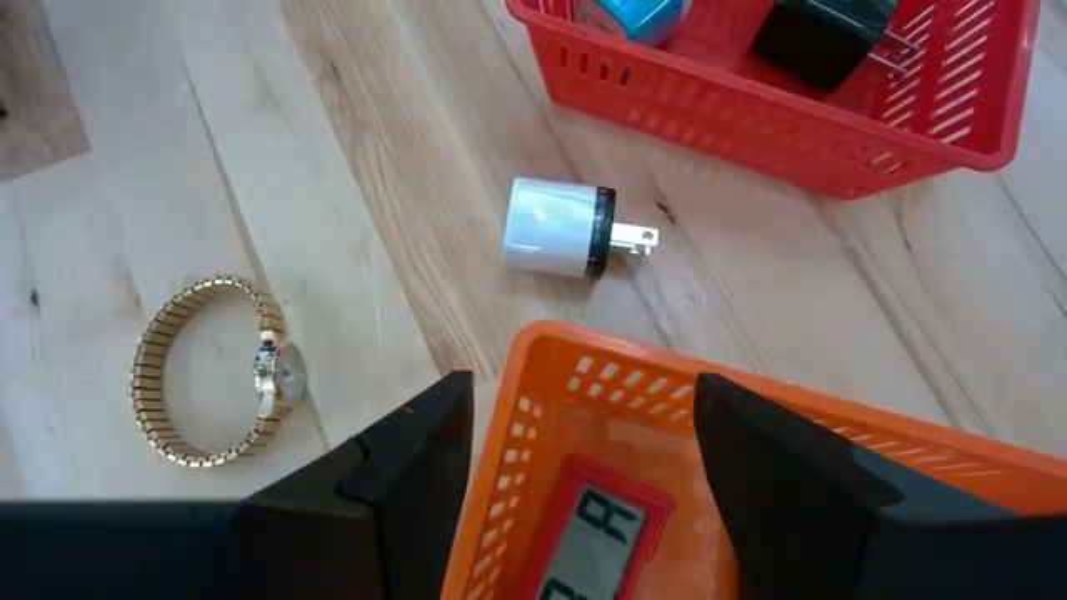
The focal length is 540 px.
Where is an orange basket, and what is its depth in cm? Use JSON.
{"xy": [659, 427], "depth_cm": 18.4}
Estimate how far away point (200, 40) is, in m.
0.219
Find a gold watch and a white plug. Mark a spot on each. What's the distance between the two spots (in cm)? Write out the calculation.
Gold watch: pixel (209, 367), depth ~ 18.9 cm
White plug: pixel (559, 225), depth ~ 17.3 cm
Offset in the image plane ~ 13.1 cm
Depth offset = 18.9 - 17.3 = 1.6 cm
Straight-line distance = sqrt(offset in the image plane**2 + depth offset**2) = sqrt(13.1**2 + 1.6**2) = 13.2 cm
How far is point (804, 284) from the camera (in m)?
0.201
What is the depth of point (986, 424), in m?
0.190
